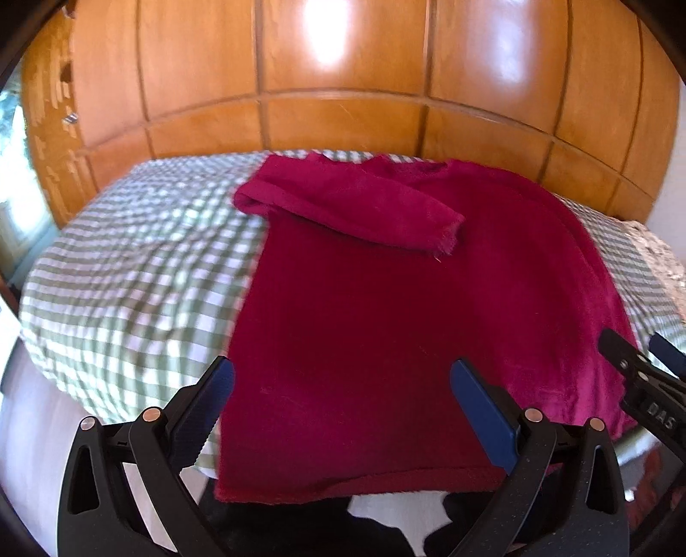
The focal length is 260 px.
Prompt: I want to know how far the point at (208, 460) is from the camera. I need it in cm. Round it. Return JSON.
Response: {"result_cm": 15}

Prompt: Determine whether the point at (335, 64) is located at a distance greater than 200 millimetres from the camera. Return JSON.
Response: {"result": true}

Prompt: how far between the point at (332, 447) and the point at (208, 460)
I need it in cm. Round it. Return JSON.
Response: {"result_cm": 10}

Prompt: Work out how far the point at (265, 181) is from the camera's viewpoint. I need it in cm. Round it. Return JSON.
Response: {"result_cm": 33}

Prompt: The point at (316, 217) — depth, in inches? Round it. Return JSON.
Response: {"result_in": 12}

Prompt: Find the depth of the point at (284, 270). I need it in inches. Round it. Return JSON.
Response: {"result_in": 10}

